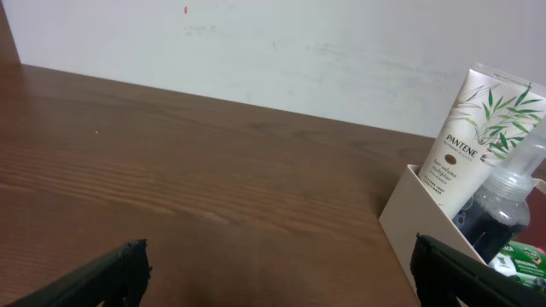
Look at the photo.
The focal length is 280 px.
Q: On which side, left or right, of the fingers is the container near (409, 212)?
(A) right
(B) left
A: (A) right
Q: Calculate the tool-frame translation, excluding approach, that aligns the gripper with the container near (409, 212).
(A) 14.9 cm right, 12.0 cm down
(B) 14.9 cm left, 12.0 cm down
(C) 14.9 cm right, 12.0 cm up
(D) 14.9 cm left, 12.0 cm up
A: (A) 14.9 cm right, 12.0 cm down
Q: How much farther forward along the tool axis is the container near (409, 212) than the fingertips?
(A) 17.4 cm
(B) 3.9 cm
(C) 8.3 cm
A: (A) 17.4 cm
